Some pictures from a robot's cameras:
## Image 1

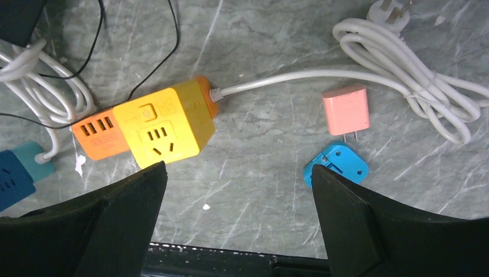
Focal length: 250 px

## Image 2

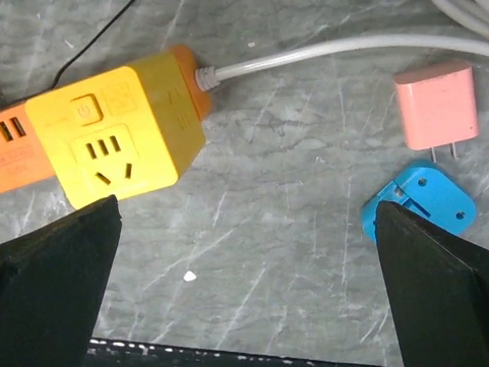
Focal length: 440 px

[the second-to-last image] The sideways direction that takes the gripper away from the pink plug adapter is left.
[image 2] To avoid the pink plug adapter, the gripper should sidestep left.
